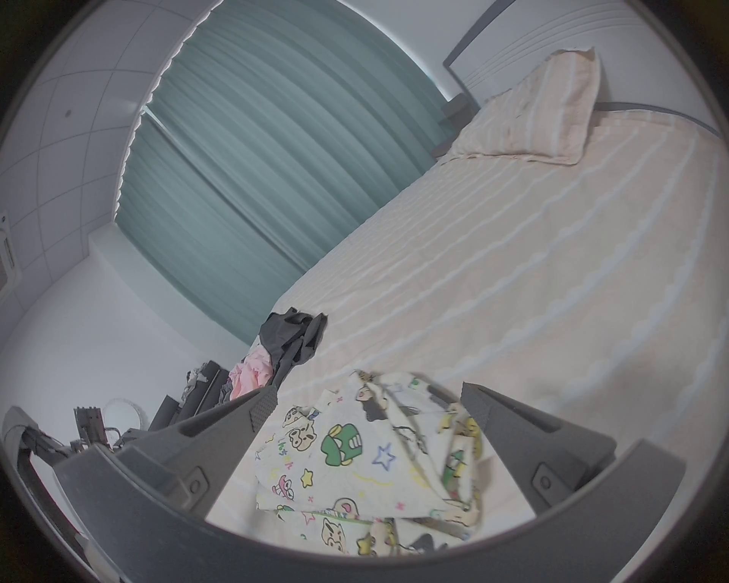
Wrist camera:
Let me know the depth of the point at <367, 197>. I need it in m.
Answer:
The camera is 1.392 metres from the point at <367, 197>.
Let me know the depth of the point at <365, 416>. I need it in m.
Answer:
The camera is 0.187 metres from the point at <365, 416>.
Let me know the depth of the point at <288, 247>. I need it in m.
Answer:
The camera is 1.623 metres from the point at <288, 247>.
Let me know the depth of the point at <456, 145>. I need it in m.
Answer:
The camera is 0.685 metres from the point at <456, 145>.
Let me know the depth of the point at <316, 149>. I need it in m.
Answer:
The camera is 1.199 metres from the point at <316, 149>.
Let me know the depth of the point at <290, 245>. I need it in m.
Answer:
The camera is 1.618 metres from the point at <290, 245>.
